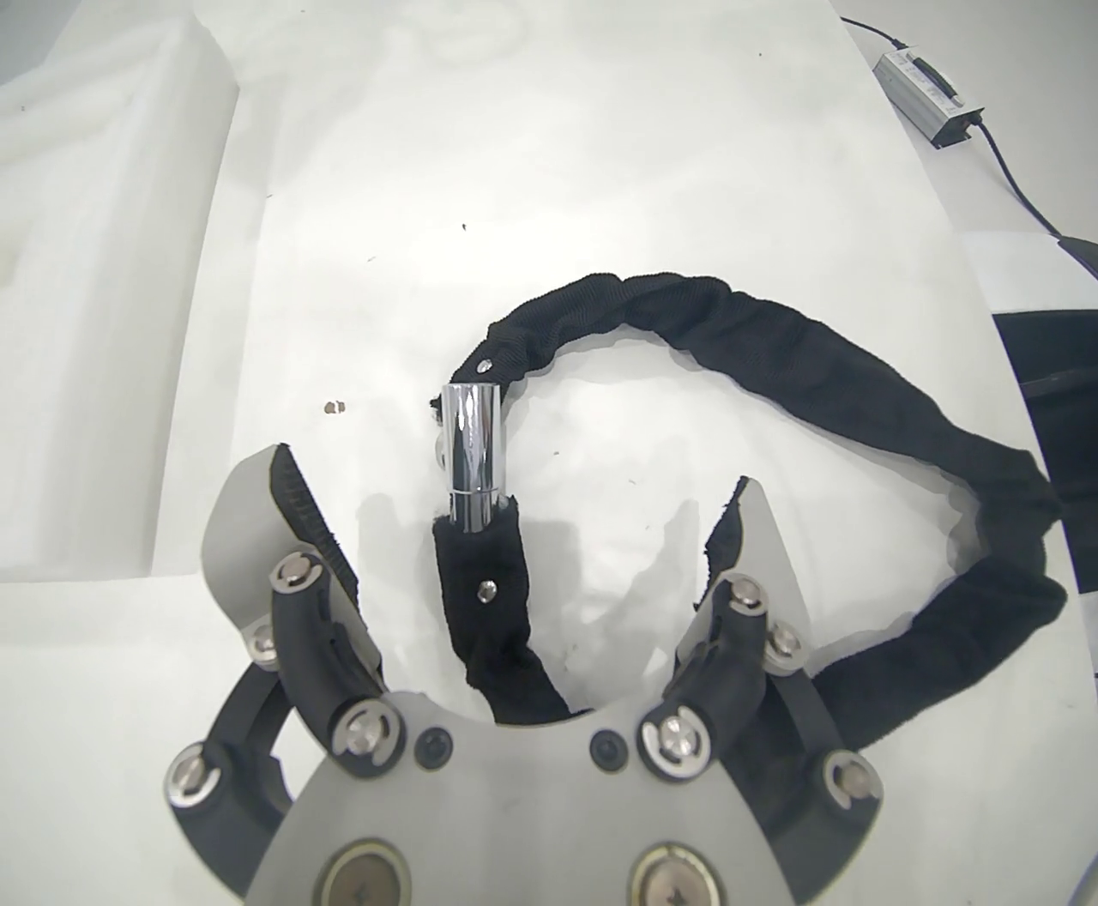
real length of the short chrome barrel (cm) = 4.7
the short chrome barrel_width (cm) = 2.0
